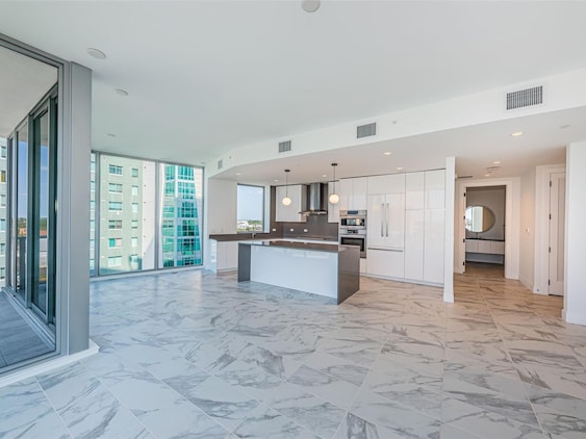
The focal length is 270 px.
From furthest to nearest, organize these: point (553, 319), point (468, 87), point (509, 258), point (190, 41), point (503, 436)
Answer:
point (509, 258)
point (553, 319)
point (468, 87)
point (190, 41)
point (503, 436)

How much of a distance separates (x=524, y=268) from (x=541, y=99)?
484cm

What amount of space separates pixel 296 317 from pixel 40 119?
415 centimetres

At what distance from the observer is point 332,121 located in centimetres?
385

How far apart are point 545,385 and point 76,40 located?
483cm

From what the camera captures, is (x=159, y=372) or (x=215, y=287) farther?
(x=215, y=287)

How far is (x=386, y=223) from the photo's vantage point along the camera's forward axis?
19.9ft

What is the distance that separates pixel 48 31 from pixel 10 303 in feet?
13.4

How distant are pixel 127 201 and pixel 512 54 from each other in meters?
7.10

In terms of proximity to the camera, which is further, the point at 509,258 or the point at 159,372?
the point at 509,258

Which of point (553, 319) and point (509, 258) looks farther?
point (509, 258)

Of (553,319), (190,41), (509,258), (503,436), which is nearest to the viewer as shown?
(503,436)

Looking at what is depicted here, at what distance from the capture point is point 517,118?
2.70 metres

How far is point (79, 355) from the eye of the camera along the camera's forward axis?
2.62m

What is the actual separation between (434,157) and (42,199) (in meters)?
5.61

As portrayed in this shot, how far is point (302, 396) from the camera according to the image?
204 cm

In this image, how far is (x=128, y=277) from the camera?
6.27 m

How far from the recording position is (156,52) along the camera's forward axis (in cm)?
239

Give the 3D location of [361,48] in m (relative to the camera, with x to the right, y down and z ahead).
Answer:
(0.59, -1.44, 2.22)

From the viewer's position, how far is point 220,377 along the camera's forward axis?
2307 millimetres

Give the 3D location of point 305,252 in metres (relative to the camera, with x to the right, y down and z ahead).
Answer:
(0.25, 0.62, 4.98)

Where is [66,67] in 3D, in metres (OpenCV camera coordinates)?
(-2.09, -1.41, 2.56)

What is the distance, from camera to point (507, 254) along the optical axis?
6361 millimetres
